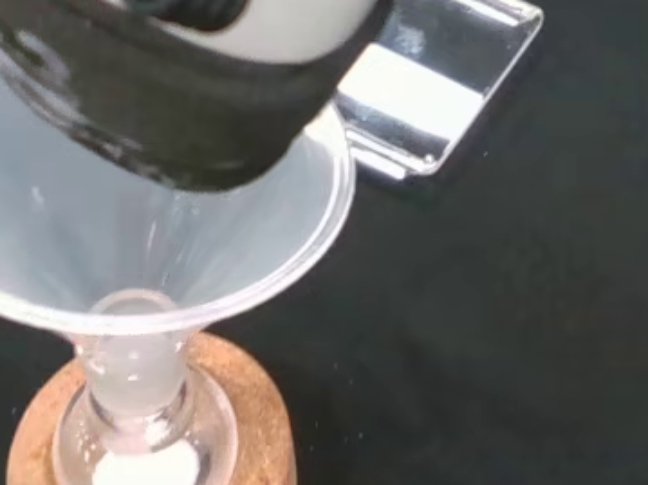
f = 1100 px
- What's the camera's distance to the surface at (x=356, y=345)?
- The depth is 365 millimetres.
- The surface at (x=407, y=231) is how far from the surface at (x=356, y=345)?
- I'd say 48 millimetres.
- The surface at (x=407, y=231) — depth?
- Maybe 388 millimetres.
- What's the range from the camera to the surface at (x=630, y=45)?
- Approximately 433 millimetres.
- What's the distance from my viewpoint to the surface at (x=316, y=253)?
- Looks like 207 millimetres.
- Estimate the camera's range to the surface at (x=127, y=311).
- Somewhere near 262 millimetres.
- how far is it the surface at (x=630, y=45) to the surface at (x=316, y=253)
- Close to 270 millimetres.
